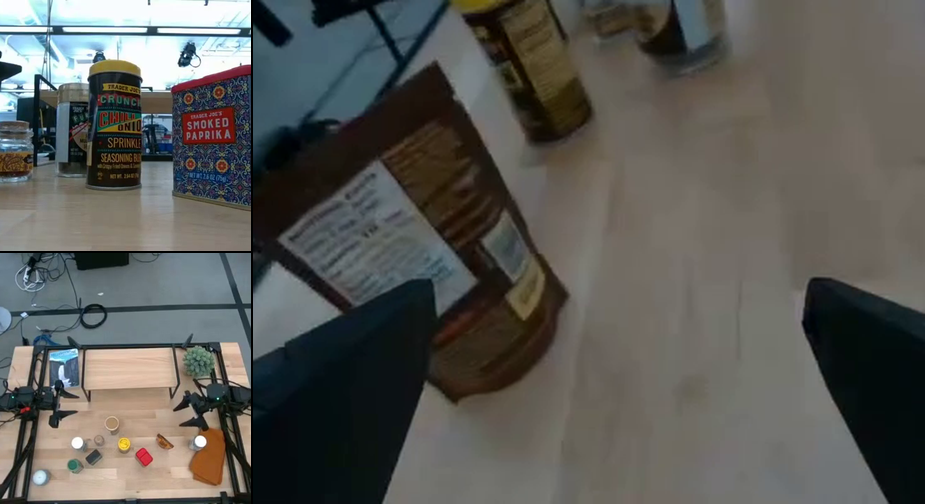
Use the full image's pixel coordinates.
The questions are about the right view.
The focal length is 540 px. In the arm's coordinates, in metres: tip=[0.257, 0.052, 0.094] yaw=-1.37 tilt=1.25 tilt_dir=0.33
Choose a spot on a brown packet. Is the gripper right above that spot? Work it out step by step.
Brown packet: at (415, 255)
Where the gripper would land: (714, 495)
Offset right in the picture ≈ -0.078 m
Offset up in the picture ≈ 0.062 m
Picture right, in the arm's axes = (cos(yaw), sin(yaw)) = (cos(-1.37), sin(-1.37)) = (0.199, -0.980)
Picture up, in the arm's axes = (-sin(yaw), cos(yaw)) = (0.980, 0.199)
Move = offset right · picture right + offset up · picture up = -0.078 · (0.199, -0.980) + 0.062 · (0.980, 0.199) = (0.045, 0.089) m
Target = tip + move = (0.257, 0.052) + (0.045, 0.089) = (0.302, 0.141) m
Length of the move = √(0.045² + 0.089²) = 0.100 m
Lined up (within 0.02 m)? 0.100 ≥ 0.02, so no
